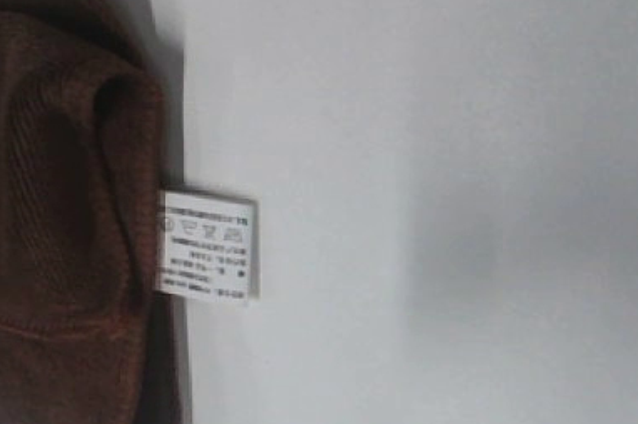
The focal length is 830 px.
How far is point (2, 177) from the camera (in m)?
0.205
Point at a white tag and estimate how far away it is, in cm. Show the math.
Position in the image: (206, 232)
Endpoints: (200, 299), (207, 197)
Size in pixels = √((207 − 200)² + (299 − 197)²) = 102 px
True size ≈ 2.6 cm
Distance = focal length × true size / size in pixels = 830 × 2.6 / 102 = 21.2 cm
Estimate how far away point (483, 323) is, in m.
0.178
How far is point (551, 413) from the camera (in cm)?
17.7
